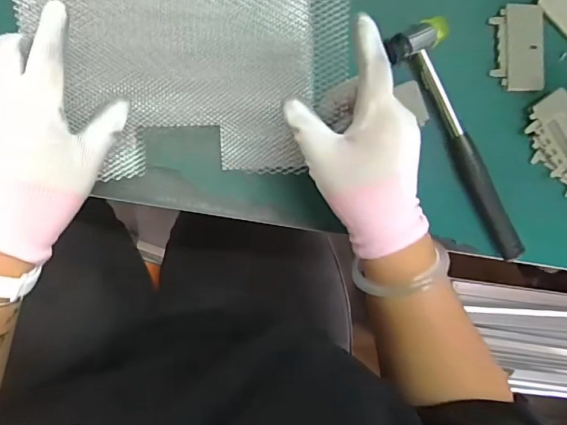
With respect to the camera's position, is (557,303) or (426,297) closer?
(426,297)

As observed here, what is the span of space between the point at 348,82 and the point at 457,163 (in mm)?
169

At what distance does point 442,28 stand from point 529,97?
0.125 metres

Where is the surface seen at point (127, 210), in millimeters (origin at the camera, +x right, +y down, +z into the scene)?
(-391, -5, 1100)

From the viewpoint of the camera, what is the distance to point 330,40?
37.6cm

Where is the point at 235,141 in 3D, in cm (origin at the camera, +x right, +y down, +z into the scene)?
(-4.4, -6.4, 40.9)

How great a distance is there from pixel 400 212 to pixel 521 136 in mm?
220

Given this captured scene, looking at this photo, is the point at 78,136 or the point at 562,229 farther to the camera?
the point at 562,229

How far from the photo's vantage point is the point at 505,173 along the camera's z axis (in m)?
0.522

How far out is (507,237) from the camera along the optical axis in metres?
0.488

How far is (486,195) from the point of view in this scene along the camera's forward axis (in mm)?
484

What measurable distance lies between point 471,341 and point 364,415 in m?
0.166

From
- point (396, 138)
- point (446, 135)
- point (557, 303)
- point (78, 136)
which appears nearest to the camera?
point (78, 136)

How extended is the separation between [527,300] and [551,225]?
1.010 feet

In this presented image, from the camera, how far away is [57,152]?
0.918ft

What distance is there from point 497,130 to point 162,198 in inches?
13.69

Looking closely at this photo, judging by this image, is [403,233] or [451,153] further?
[451,153]

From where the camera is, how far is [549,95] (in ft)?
1.624

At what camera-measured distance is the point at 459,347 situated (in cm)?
41.7

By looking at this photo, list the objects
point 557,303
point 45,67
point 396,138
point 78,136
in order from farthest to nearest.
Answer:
point 557,303, point 396,138, point 78,136, point 45,67

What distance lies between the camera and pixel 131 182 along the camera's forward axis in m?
0.391

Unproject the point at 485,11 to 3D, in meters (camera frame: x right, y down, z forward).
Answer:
(0.197, -0.202, 0.486)

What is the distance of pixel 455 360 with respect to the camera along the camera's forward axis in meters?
0.413
